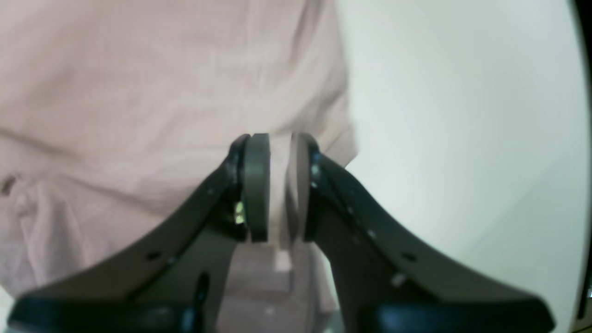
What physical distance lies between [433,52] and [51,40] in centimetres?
32.0

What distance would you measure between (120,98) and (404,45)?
0.25 meters

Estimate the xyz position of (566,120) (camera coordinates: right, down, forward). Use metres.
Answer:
(0.278, -0.048, 0.256)

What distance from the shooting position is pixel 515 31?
0.26m

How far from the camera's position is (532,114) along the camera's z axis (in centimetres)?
25.0

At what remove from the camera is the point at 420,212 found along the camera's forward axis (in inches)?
8.64

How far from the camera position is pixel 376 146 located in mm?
220

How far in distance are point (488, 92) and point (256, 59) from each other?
22.3 centimetres

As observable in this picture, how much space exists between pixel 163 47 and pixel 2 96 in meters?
0.12

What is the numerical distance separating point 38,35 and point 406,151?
308 mm

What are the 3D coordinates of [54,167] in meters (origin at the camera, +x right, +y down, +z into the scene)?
(-0.169, 0.000, 0.175)

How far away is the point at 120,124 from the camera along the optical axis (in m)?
0.19

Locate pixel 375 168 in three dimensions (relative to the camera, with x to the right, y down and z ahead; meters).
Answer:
(0.068, 0.001, 0.217)

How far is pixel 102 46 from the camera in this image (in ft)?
0.64

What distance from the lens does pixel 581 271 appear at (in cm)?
23.9

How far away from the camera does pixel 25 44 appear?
7.33 inches

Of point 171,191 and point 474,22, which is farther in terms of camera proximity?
point 474,22

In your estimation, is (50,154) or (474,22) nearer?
(50,154)

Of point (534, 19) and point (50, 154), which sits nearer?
point (50, 154)

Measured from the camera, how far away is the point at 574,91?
26.0 cm

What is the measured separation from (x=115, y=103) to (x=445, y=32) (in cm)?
29.7
